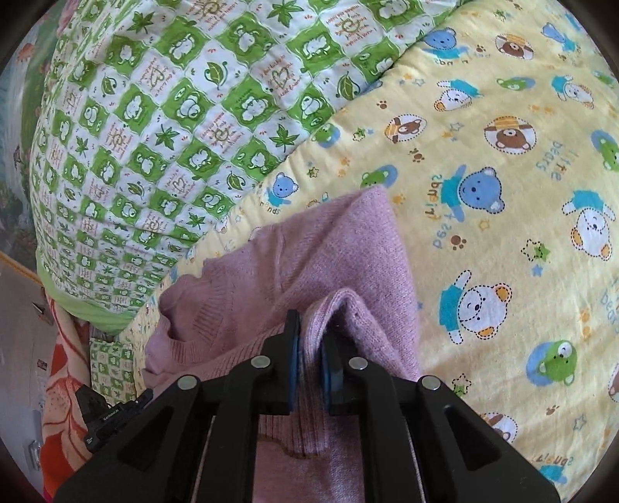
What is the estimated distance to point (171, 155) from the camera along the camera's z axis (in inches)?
8.01

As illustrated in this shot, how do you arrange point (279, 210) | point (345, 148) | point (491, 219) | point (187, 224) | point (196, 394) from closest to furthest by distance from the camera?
point (196, 394)
point (491, 219)
point (345, 148)
point (279, 210)
point (187, 224)

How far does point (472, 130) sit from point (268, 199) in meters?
0.19

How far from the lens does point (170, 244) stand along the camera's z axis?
0.32 m

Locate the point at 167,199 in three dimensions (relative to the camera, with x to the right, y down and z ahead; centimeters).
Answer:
(-17.1, -6.9, 25.0)

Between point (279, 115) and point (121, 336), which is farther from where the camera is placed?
point (121, 336)

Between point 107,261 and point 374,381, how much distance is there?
0.46 m

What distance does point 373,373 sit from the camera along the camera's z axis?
0.233 feet

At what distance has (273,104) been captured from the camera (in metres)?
0.18

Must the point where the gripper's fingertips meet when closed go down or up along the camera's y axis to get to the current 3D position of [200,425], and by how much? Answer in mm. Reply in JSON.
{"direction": "down", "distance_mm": 18}

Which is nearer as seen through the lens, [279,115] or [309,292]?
[309,292]

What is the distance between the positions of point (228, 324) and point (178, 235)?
0.574ft

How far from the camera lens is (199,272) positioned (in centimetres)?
28.8

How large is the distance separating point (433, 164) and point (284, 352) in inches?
4.96

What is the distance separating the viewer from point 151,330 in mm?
406

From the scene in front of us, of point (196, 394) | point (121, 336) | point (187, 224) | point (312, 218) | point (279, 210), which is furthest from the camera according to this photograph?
point (121, 336)

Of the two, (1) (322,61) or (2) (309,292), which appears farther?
(1) (322,61)

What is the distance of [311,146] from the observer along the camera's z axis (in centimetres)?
19.9

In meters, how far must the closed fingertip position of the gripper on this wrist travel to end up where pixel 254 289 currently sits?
0.07

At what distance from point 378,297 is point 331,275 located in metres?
0.03

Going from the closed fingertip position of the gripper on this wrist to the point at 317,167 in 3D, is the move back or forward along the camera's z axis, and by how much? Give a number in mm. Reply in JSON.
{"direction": "forward", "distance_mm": 66}

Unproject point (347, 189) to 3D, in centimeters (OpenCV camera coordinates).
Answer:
(2.9, -4.7, 16.4)

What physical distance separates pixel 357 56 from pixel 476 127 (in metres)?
0.11

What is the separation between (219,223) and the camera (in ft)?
0.90

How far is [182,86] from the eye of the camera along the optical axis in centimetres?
15.2

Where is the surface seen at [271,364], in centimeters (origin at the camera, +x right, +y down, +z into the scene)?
(-1.2, 3.8, 7.6)

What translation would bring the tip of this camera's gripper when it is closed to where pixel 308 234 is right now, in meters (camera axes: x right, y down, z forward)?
(0.000, -0.049, 0.008)
